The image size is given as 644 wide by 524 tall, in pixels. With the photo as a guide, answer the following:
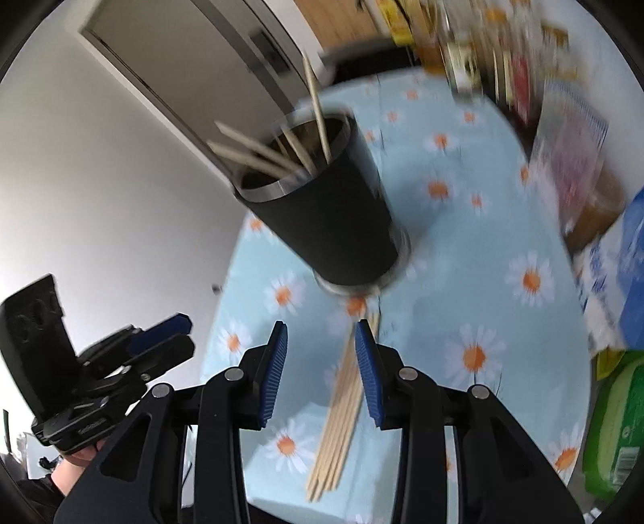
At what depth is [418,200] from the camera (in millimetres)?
290

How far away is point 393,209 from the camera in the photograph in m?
0.302

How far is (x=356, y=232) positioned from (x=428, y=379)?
139 mm

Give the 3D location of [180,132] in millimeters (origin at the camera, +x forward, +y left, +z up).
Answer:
(1246, 903, 872)

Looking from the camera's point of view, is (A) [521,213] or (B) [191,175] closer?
(A) [521,213]

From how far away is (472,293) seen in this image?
211 mm

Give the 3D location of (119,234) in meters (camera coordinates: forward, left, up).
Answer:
(0.975, 1.047, 0.171)

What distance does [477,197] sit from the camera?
251mm

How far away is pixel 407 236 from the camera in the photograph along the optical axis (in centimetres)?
27.5

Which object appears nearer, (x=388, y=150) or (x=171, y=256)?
(x=388, y=150)

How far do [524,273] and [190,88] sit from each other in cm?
158.6

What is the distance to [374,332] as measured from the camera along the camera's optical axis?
0.244 metres

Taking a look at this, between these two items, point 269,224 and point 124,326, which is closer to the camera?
point 269,224

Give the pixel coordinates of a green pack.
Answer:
[616, 427]

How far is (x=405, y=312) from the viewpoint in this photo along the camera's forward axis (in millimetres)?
238

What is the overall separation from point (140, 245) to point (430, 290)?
139.8cm

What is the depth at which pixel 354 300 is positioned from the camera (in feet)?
0.890

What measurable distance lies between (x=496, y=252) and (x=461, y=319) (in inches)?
3.27
